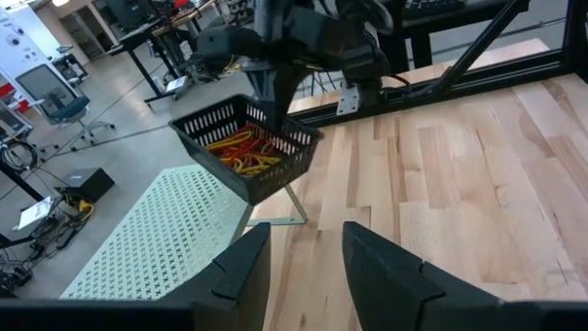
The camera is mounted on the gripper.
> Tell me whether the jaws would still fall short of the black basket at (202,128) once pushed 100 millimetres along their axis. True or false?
true
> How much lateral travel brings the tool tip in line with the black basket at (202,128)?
Probably 4.4 inches to the left.
